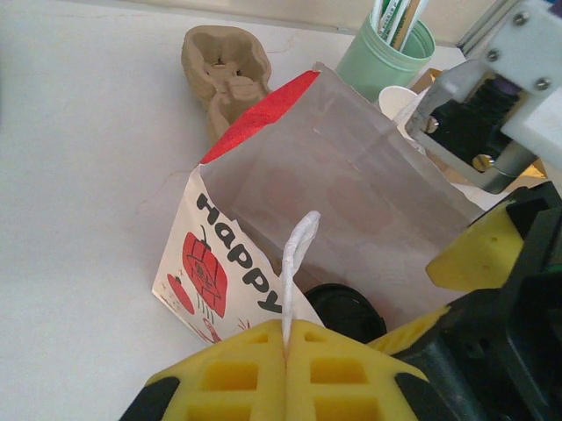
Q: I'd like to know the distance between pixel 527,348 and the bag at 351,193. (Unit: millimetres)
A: roughly 182 mm
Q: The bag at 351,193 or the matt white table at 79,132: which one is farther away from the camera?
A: the matt white table
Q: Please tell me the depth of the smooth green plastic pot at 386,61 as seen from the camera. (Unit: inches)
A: roughly 17.8 in
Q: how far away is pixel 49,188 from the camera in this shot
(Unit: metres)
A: roughly 0.377 m
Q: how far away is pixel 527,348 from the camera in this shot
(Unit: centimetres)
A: roughly 8.9 cm
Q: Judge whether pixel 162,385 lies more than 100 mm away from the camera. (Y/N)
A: N
